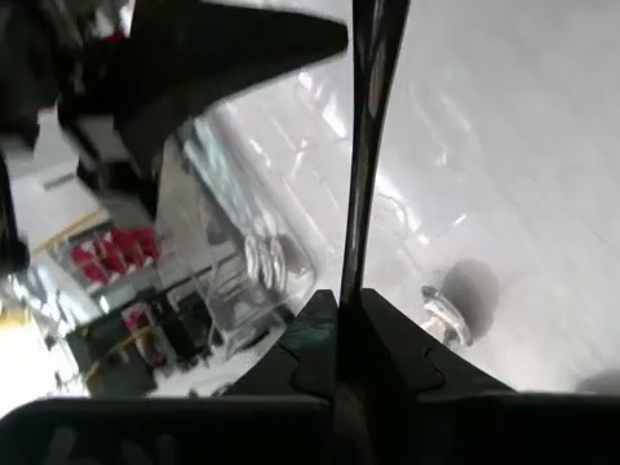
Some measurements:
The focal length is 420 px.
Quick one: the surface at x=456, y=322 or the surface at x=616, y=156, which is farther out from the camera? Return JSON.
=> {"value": "surface at x=456, y=322"}
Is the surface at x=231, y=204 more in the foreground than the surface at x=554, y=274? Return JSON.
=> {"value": false}
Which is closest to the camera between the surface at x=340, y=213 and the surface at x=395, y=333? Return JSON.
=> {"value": "surface at x=395, y=333"}
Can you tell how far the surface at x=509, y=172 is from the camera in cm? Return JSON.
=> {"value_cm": 17.9}
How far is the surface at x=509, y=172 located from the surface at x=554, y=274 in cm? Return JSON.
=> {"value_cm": 4.9}
